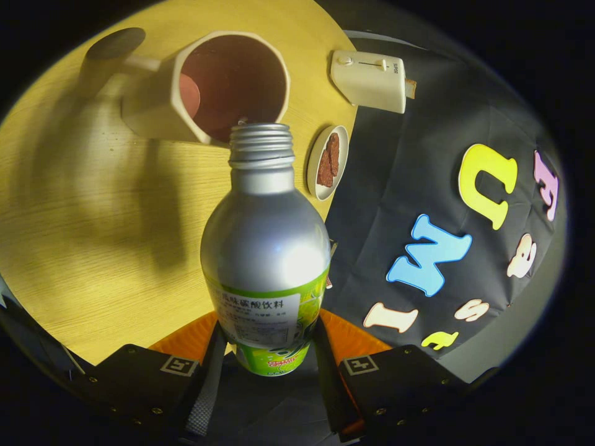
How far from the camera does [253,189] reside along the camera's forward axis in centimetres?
7.9

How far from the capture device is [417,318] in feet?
2.419

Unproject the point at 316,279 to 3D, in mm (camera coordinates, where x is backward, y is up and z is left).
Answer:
(-87, -28, -9)

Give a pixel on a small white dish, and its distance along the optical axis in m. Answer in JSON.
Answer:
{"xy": [328, 162], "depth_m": 0.468}

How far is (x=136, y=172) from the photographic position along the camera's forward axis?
0.153 metres

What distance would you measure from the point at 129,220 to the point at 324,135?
0.394m

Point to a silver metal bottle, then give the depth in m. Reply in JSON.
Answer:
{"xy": [265, 248], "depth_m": 0.074}

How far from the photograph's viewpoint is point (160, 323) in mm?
242

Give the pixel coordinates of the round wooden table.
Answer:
(82, 210)

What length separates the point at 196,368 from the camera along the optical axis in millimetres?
57

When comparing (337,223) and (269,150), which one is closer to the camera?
(269,150)

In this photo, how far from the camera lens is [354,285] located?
833 millimetres

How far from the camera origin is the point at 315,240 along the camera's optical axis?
0.280 ft

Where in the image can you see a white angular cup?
(209,87)

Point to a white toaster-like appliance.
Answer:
(370, 79)

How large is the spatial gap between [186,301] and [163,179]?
0.237 m

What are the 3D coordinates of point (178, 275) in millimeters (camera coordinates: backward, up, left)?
(-253, -88, 173)

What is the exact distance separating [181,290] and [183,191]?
180mm

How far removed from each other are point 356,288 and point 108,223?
89.2 centimetres

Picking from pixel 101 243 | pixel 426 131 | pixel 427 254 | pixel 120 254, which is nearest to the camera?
pixel 101 243

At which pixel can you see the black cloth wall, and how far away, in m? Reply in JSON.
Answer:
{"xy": [429, 173], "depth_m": 0.628}

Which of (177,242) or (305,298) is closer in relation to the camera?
(305,298)

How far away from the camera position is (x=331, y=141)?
44.0 centimetres
